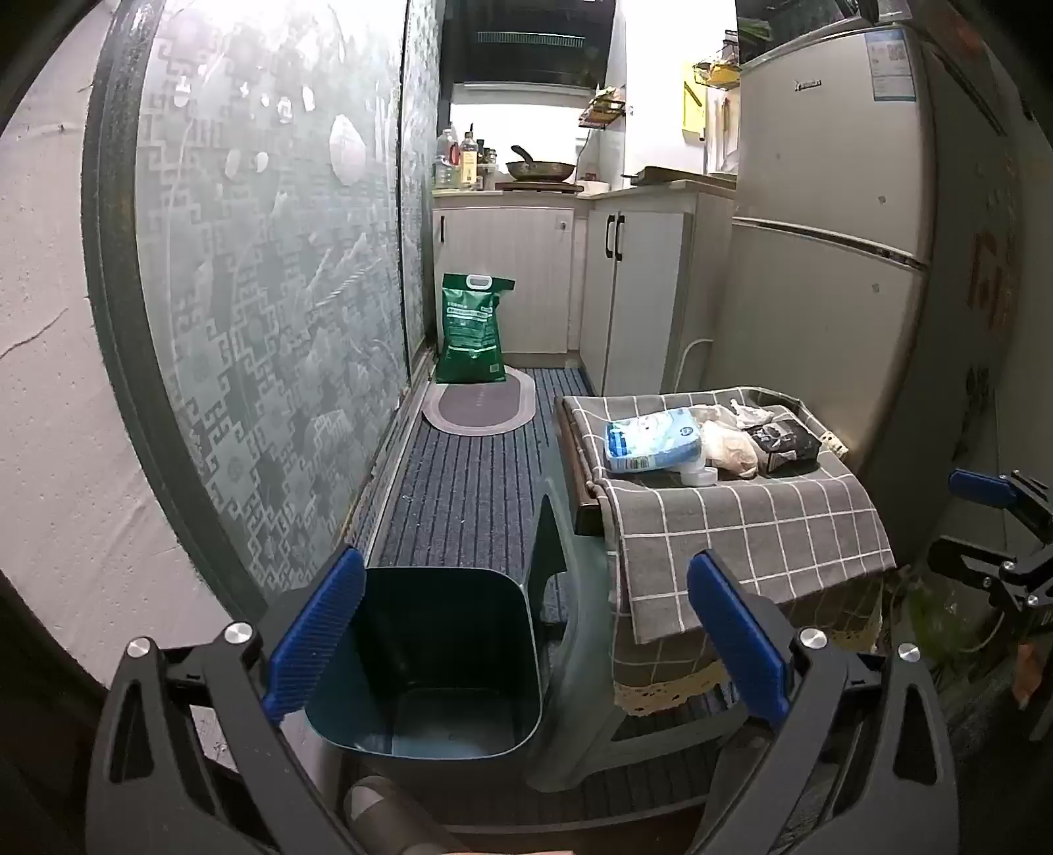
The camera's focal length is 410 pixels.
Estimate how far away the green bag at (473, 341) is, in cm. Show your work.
Actual span ~ 42.6 cm
Edge pixels: (470, 383), (478, 274)
Apparent span = sqrt((478 - 470)**2 + (383 - 274)**2) = 109 px
Distance from the camera = focal length * actual span / apparent span = 410 * 42.6 / 109 = 160.2 cm
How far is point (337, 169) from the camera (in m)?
0.532
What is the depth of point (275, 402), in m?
0.443
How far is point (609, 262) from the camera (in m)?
1.138
